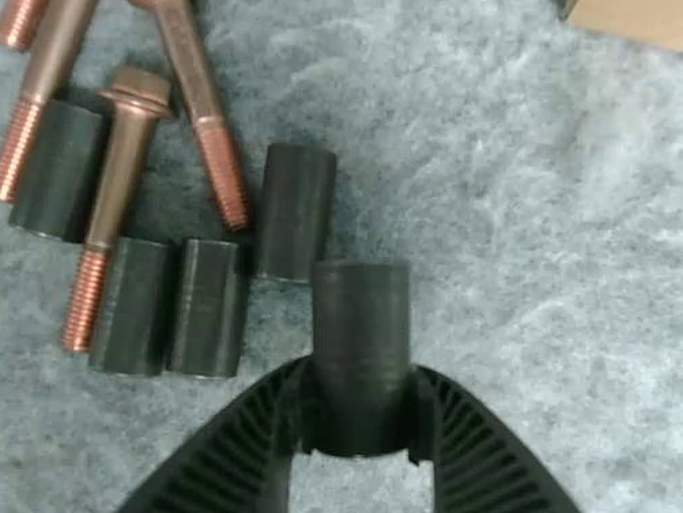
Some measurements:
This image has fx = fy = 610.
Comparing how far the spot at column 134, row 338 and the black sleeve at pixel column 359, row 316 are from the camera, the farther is the spot at column 134, row 338.
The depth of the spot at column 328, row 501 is 16 cm.
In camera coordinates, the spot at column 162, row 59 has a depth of 17 cm.
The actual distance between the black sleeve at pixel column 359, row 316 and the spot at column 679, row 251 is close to 9 cm.
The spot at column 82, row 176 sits 16 cm from the camera.
